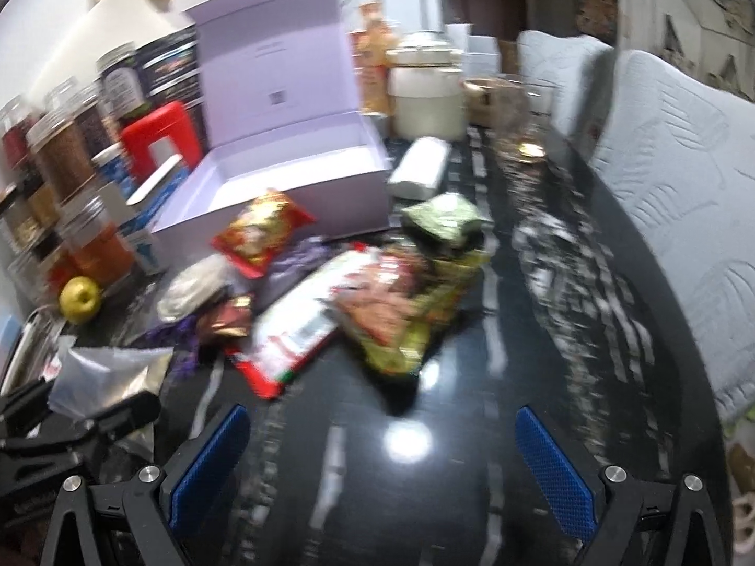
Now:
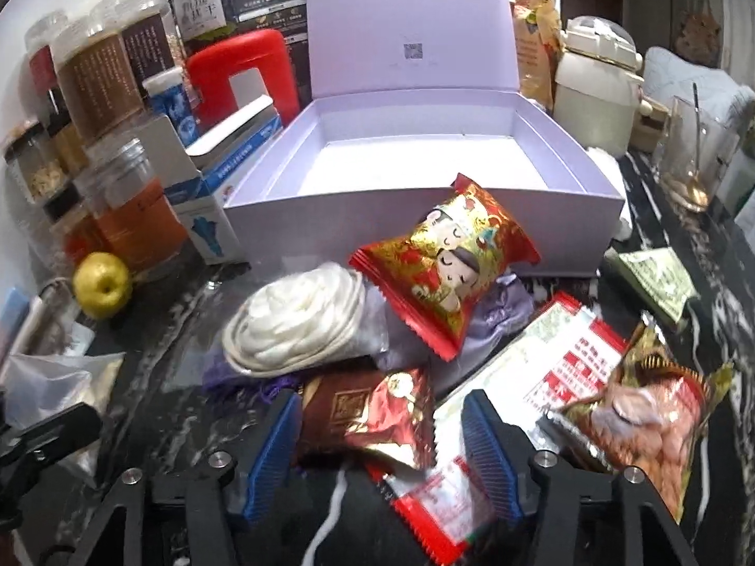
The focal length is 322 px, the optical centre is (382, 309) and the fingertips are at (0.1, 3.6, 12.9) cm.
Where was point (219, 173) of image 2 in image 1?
[149, 213]
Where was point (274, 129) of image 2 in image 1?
[182, 178]
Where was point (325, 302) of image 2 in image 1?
[207, 271]
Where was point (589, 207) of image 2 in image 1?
[362, 181]
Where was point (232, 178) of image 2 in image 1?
[157, 214]
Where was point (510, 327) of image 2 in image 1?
[306, 264]
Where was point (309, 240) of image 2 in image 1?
[201, 242]
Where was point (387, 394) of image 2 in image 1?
[231, 307]
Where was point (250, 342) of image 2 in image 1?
[170, 302]
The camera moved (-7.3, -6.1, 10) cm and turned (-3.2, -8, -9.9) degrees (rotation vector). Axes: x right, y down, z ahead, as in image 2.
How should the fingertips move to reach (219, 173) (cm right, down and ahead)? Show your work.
In image 1: (149, 213)
Lens distortion: too large to triangulate
Depth by eye ≈ 16.8 cm
Right of the camera ≈ -10.1 cm
Down from the camera ≈ -8.4 cm
Offset = (right, down, depth) - fingertips = (-10.1, -8.4, 16.8) - (0.1, 3.6, 12.9) = (-10.2, -12.0, 3.9) cm
If I closed now, would that point be between the fingertips? no
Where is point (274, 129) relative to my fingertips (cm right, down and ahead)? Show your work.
In image 1: (182, 178)
Lens distortion: too large to triangulate
Depth by eye ≈ 22.2 cm
Right of the camera ≈ -8.8 cm
Down from the camera ≈ -14.7 cm
Offset = (right, down, depth) - fingertips = (-8.8, -14.7, 22.2) - (0.1, 3.6, 12.9) = (-8.9, -18.3, 9.3) cm
If I closed now, would that point be between the fingertips? no
